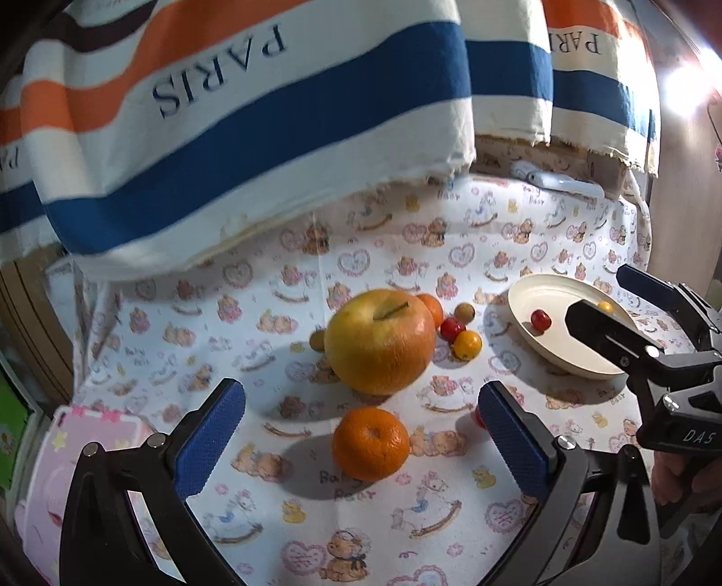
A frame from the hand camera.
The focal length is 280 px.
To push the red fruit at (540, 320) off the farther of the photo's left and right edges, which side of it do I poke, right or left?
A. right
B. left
A
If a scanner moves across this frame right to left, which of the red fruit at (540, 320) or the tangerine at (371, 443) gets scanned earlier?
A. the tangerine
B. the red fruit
B
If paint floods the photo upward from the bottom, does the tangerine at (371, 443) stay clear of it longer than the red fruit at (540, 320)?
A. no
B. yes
A
